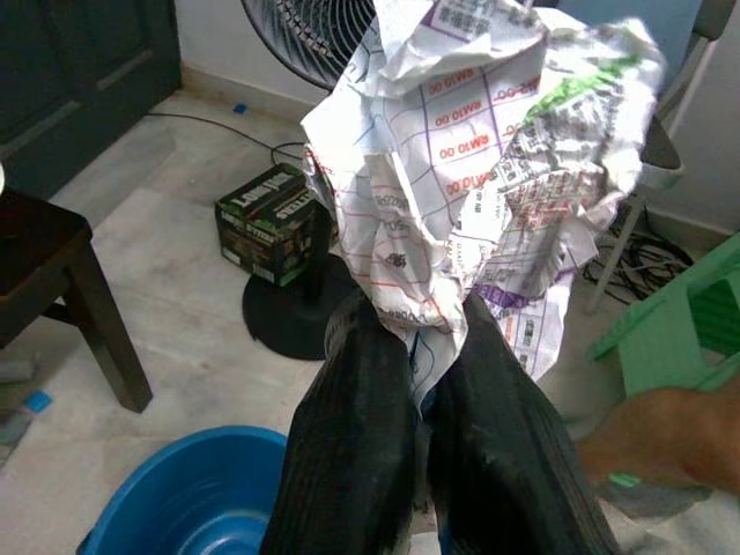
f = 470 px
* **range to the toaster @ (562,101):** not in frame
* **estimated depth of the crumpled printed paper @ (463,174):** 0.064 metres
